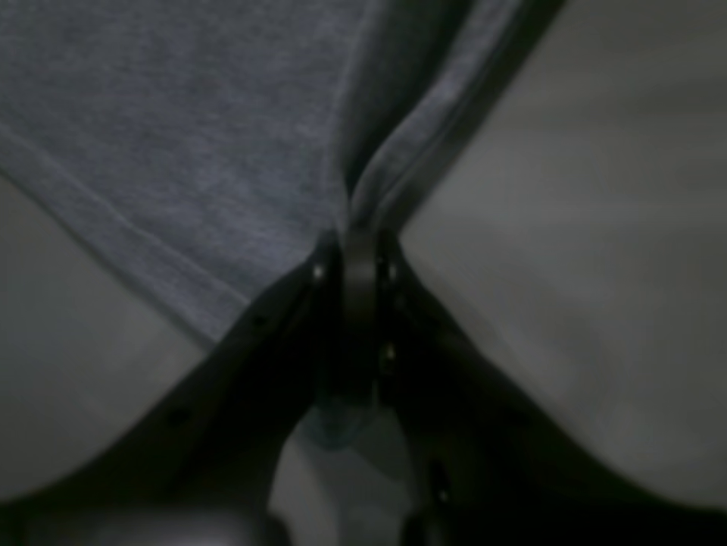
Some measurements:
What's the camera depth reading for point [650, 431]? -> Approximately 11.2 cm.
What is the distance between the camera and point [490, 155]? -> It's roughly 11.7 cm from the lens.
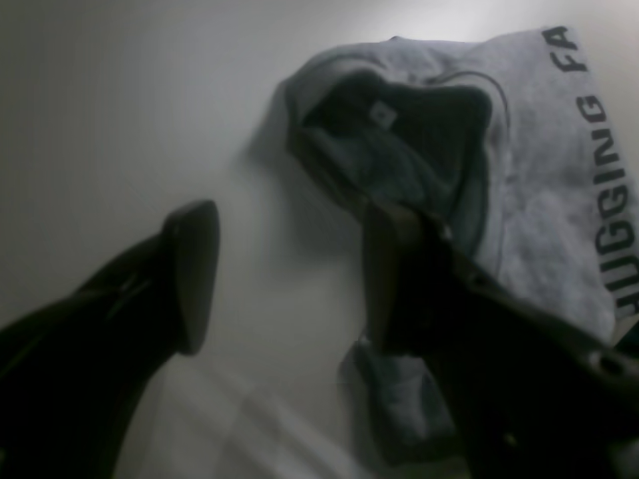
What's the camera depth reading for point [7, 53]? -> Approximately 12.6 cm.
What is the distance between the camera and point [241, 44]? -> It's roughly 17.6 cm from the lens.
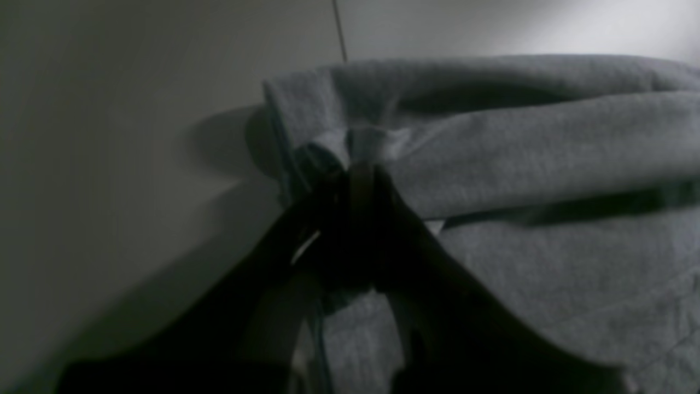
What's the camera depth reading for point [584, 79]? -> Approximately 14.6 cm.
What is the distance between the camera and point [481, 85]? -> It's roughly 13.2 cm from the lens.
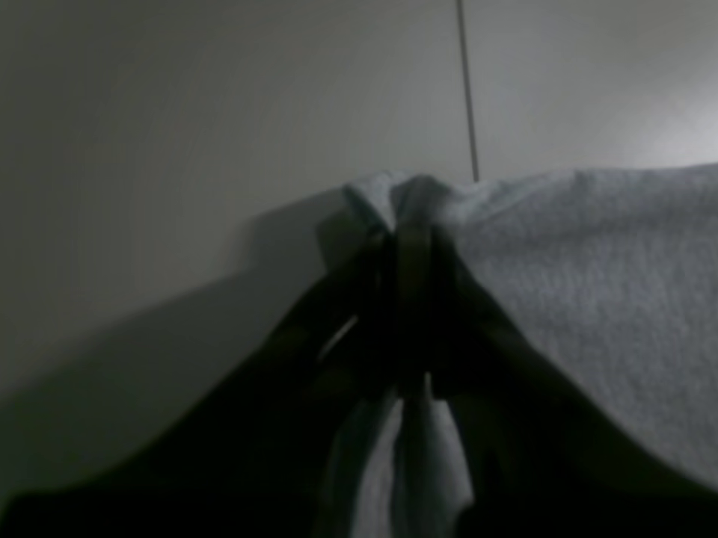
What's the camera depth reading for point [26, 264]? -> Approximately 12.6 cm.
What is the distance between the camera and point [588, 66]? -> It's roughly 13.3 cm from the lens.
